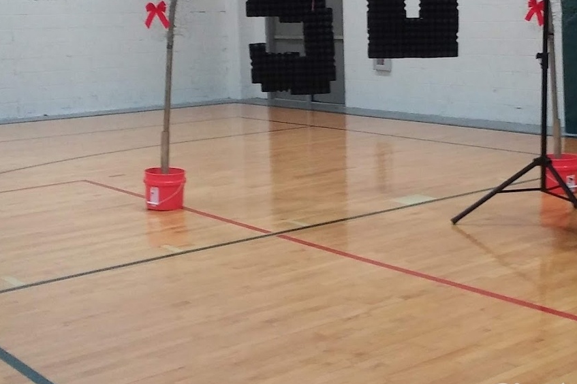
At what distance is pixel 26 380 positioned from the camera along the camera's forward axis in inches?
108

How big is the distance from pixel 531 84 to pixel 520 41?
46cm

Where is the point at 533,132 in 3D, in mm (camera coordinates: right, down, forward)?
(2361, -573, 7775)

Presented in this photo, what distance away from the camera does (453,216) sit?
4.72 meters

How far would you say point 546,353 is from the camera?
9.10 ft

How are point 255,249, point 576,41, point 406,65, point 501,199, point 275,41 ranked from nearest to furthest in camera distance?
point 255,249, point 501,199, point 576,41, point 406,65, point 275,41

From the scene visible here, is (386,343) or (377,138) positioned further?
(377,138)

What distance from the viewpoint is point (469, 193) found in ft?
17.4

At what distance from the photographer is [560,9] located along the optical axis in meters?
7.52

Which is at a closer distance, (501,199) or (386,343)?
(386,343)

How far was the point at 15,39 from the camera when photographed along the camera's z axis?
32.5 feet

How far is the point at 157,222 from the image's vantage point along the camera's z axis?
4.85 m

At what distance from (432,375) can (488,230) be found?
1902 millimetres

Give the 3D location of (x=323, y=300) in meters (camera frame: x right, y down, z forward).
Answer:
(0.15, 0.45, 3.42)

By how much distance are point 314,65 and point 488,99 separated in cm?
452

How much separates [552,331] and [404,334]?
1.76ft

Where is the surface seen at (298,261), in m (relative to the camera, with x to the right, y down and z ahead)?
(0.05, 0.34, 3.98)

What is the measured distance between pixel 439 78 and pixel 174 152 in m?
3.35

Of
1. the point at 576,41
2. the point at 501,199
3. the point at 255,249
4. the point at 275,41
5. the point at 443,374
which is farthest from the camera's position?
the point at 275,41

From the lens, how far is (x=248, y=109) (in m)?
10.8

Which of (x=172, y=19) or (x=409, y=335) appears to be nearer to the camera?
(x=409, y=335)

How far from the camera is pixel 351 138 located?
7909 mm

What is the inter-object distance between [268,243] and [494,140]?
3.78 meters
